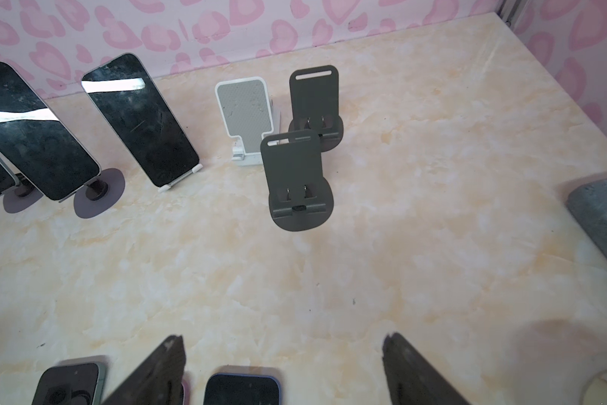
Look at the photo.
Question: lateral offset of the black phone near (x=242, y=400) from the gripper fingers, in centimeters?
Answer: left 3.5 centimeters

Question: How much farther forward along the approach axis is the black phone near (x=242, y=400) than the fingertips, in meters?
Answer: ~0.066 meters

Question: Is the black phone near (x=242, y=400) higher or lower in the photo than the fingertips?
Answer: lower

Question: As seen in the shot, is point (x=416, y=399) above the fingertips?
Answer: no

